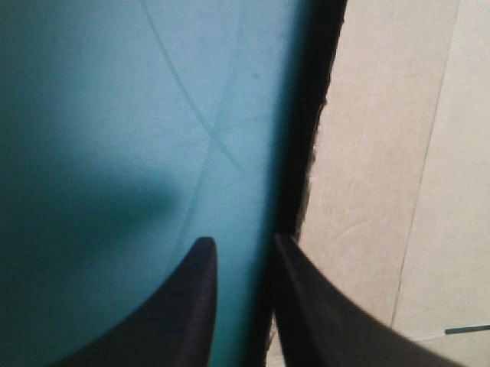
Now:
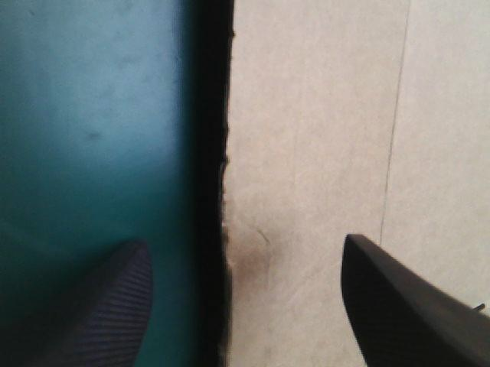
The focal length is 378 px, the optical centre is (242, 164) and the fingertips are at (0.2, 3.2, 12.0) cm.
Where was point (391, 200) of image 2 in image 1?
[423, 192]
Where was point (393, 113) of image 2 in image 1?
[432, 121]
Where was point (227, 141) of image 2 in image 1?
[327, 89]
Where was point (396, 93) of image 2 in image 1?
[435, 106]
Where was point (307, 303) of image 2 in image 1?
[353, 244]
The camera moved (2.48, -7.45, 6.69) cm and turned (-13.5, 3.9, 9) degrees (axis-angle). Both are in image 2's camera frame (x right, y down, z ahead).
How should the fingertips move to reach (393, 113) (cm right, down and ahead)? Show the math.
Same point in image 1: (432, 121)
Lens distortion: small
Without the rotation = (432, 121) rotated by (13.5, -3.9, -9) degrees = (396, 1)
Disparity in y = 1 - 113 = -112 px
Pixels from centre = 1 - 164 = -163 px
Depth = (focal length * move down - pixels from centre * move ahead) / disparity = (378 * (-7.45) - (-163) * 6.69) / (-112) = (-2816.1 - (-1090.47)) / (-112) = -1725.63 / (-112) = 15.4 cm
Right of the camera = (x - centre x) * depth / focal length = (393 - 242) * 15.4 / 378 = 6.2 cm
Down from the camera = (y - centre y) * depth / focal length = (113 - 164) * 15.4 / 378 = -2.1 cm
Offset = (right, down, depth) - fingertips = (6.2, -2.1, 15.4) - (0.2, 3.2, 12.0) = (6.0, -5.3, 3.4) cm
Between the fingers? no
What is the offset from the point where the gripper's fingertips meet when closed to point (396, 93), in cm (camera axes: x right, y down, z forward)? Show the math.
Same point in image 1: (435, 106)
Lens distortion: small
Without the rotation = (435, 106) rotated by (13.5, -3.9, -9) degrees = (398, -16)
Disparity in y = -16 - 93 = -109 px
Pixels from centre = -16 - 164 = -180 px
Depth = (focal length * move down - pixels from centre * move ahead) / disparity = (378 * (-7.45) - (-180) * 6.69) / (-109) = (-2816.1 - (-1204.2)) / (-109) = -1611.9 / (-109) = 14.8 cm
Right of the camera = (x - centre x) * depth / focal length = (396 - 242) * 14.8 / 378 = 6.0 cm
Down from the camera = (y - centre y) * depth / focal length = (93 - 164) * 14.8 / 378 = -2.8 cm
Offset = (right, down, depth) - fingertips = (6.0, -2.8, 14.8) - (0.2, 3.2, 12.0) = (5.8, -6.0, 2.8) cm
Between the fingers? no
